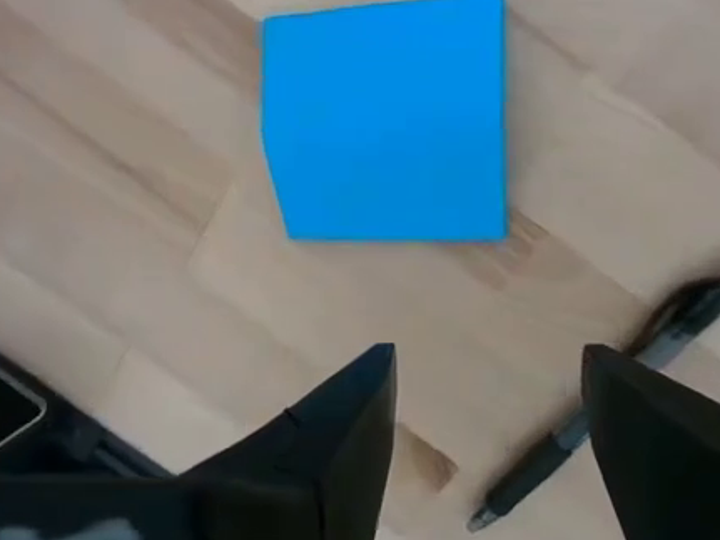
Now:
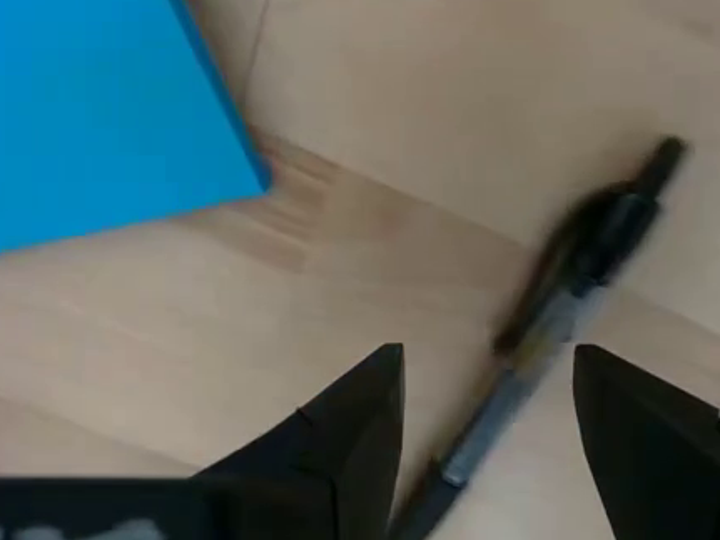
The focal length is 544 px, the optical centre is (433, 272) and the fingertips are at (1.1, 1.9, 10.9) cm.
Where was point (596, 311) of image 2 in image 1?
[679, 353]
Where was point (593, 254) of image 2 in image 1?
[685, 318]
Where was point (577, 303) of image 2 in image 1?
[671, 346]
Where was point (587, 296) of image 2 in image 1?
[678, 342]
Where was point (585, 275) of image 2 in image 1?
[679, 329]
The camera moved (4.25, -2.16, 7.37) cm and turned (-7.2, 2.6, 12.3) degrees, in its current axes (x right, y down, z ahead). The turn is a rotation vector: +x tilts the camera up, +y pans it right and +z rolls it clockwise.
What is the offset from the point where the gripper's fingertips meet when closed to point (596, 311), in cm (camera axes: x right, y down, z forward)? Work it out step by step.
In image 1: (679, 353)
Lens distortion: small
With the camera's turn undone = (679, 353) rotated by (7.2, -2.6, -12.3) degrees = (653, 234)
Shift in y = 234 - 311 = -77 px
Pixels from centre = 234 - 272 = -38 px
Depth = (focal length · move down - pixels from centre · move ahead) / shift = (544 · (-2.16) - (-38) · 7.37) / (-77) = (-1175.04 - (-280.06)) / (-77) = -894.98 / (-77) = 11.6 cm
Right of the camera = (x - centre x) · depth / focal length = (596 - 433) · 11.6 / 544 = 3.5 cm
Down from the camera = (y - centre y) · depth / focal length = (311 - 272) · 11.6 / 544 = 0.8 cm
Offset = (right, down, depth) - fingertips = (3.5, 0.8, 11.6) - (1.1, 1.9, 10.9) = (2.4, -1.1, 0.7) cm
Would the fingertips close on that exact spot? maybe
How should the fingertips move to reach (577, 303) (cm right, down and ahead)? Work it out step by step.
In image 1: (671, 346)
Lens distortion: small
With the camera's turn undone = (671, 346) rotated by (7.2, -2.6, -12.3) degrees = (644, 228)
Shift in y = 228 - 303 = -75 px
Pixels from centre = 228 - 272 = -44 px
Depth = (focal length · move down - pixels from centre · move ahead) / shift = (544 · (-2.16) - (-44) · 7.37) / (-75) = (-1175.04 - (-324.28)) / (-75) = -850.76 / (-75) = 11.3 cm
Right of the camera = (x - centre x) · depth / focal length = (577 - 433) · 11.3 / 544 = 3.0 cm
Down from the camera = (y - centre y) · depth / focal length = (303 - 272) · 11.3 / 544 = 0.6 cm
Offset = (right, down, depth) - fingertips = (3.0, 0.6, 11.3) - (1.1, 1.9, 10.9) = (1.9, -1.3, 0.4) cm
Would the fingertips close on that exact spot? maybe
